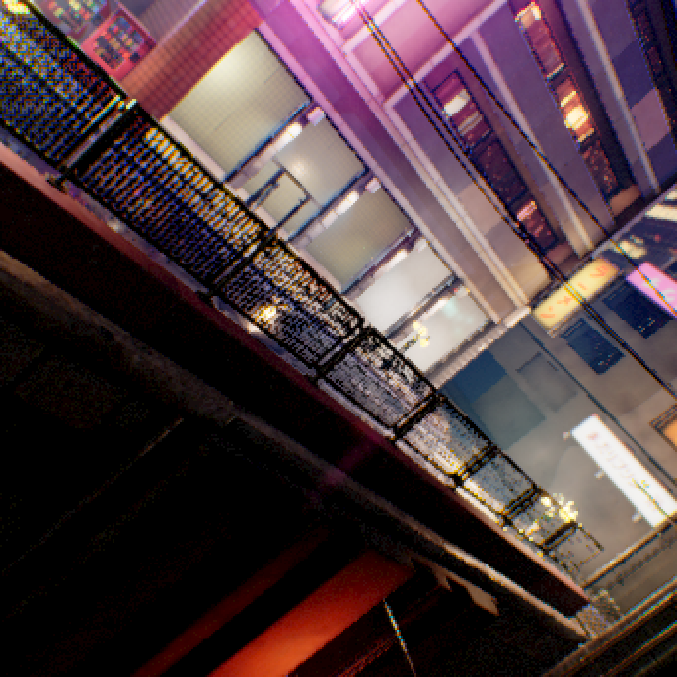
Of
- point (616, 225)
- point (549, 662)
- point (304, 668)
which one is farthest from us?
point (616, 225)

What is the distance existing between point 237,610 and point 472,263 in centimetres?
1573

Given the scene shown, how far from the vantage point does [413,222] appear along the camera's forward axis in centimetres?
2086

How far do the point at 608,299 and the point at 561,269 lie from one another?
40.3 feet

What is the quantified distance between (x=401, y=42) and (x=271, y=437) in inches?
509

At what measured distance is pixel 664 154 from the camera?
2229cm

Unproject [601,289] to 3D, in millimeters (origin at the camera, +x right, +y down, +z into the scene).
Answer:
(9620, -1800, 22540)

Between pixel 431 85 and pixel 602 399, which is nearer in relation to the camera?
pixel 431 85

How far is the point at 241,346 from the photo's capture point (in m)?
8.57

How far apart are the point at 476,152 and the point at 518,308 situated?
6.45 meters

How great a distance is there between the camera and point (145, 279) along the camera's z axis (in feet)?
24.9

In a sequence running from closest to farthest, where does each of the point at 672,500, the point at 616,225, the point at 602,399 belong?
the point at 616,225
the point at 672,500
the point at 602,399

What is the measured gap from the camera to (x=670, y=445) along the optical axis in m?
28.2

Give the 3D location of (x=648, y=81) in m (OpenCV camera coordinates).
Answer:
(10.26, -8.46, 20.35)

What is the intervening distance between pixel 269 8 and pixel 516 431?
29529 mm

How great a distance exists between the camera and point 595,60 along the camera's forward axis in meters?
19.3

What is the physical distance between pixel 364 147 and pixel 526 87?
5362mm

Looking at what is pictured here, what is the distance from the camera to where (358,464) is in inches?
421

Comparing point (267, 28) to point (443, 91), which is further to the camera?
point (443, 91)

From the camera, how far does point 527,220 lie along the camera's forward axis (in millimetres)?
24138

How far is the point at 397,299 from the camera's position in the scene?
2908 centimetres

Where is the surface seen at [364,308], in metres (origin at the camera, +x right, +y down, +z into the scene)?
(1.31, -1.41, 30.17)

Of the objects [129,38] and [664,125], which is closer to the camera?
[129,38]
